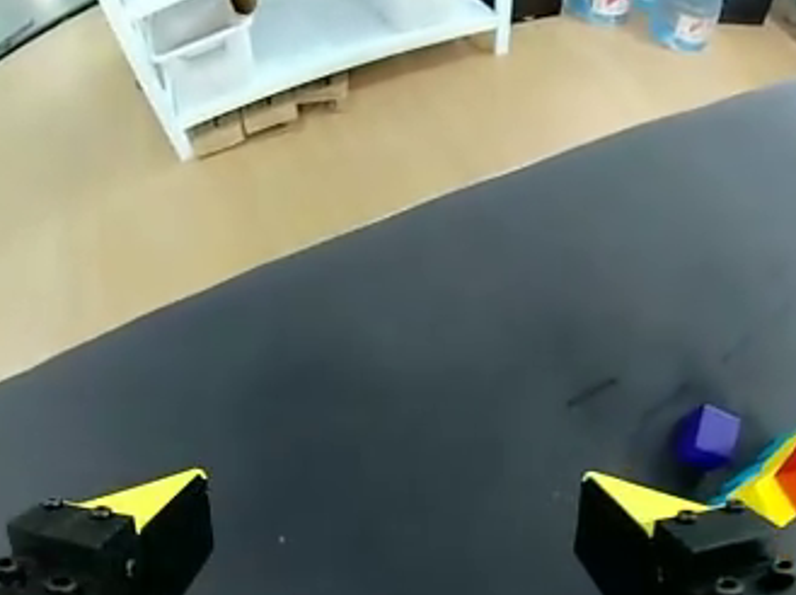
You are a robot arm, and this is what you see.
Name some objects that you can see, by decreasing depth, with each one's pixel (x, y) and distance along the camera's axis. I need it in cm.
- cardboard box: [330, 93], 145.2 cm
- cardboard box: [277, 110], 143.1 cm
- cardboard box: [221, 134], 141.8 cm
- purple cube: [710, 434], 26.0 cm
- yellow block: [644, 506], 8.5 cm

